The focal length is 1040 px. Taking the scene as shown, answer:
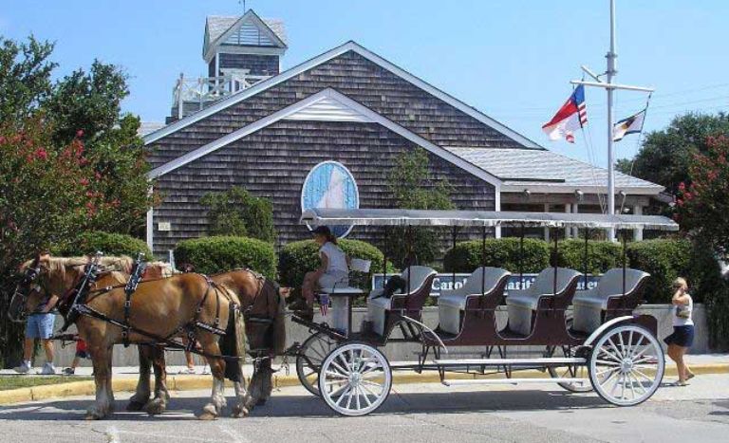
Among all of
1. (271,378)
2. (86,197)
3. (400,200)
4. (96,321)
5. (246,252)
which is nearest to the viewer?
(96,321)

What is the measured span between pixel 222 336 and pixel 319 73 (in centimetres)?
1784

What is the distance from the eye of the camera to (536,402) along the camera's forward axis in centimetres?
1346

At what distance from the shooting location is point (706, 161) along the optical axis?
62.2ft

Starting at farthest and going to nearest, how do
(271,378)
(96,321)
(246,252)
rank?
(246,252) → (271,378) → (96,321)

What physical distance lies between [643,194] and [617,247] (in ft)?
25.3

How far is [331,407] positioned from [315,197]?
1422 centimetres

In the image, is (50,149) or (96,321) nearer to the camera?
(96,321)

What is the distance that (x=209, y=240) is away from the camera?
19797 millimetres

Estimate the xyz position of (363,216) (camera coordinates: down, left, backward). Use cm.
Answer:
(-6, 2, -1227)

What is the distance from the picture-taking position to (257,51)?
47.6 m

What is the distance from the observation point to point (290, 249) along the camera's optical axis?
67.1 ft

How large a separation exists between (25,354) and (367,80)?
52.0 feet

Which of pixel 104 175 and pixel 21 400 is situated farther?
pixel 104 175

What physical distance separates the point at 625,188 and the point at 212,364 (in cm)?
1789

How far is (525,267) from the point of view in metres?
20.6

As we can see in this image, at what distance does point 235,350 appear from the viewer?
1190 centimetres

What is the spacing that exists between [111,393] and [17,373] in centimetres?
448

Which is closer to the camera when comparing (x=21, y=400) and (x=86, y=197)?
(x=21, y=400)

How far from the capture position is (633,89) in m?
24.7

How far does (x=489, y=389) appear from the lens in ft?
48.4

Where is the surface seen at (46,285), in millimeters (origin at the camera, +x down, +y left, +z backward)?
(716, 3586, -11734)

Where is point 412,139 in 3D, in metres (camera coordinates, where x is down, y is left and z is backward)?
(-2.05, -1.21, -26.23)
